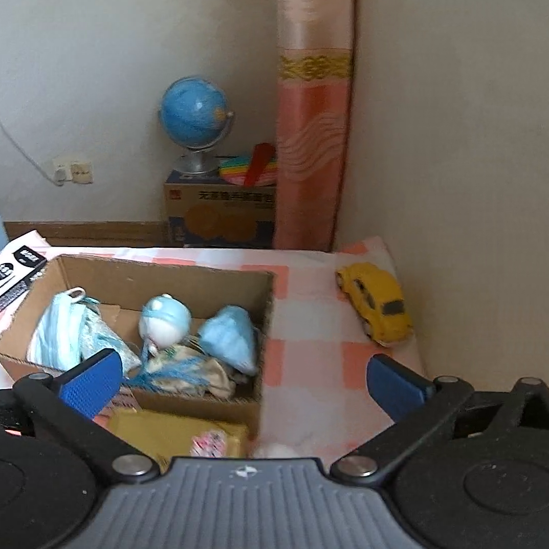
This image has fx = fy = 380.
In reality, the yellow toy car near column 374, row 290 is 2 inches wide.
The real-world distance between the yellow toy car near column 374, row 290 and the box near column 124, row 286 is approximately 10 inches.
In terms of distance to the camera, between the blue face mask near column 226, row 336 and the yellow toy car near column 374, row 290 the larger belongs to the yellow toy car.
